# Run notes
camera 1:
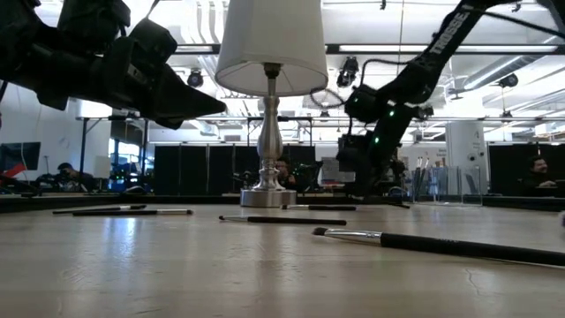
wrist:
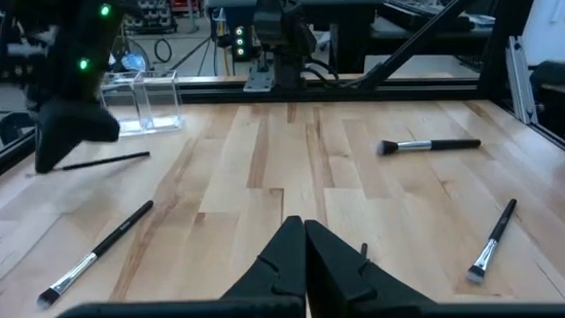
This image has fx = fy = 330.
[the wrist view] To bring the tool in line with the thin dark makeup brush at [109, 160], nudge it left.
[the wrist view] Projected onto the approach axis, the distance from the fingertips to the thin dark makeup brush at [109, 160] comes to 32 centimetres.
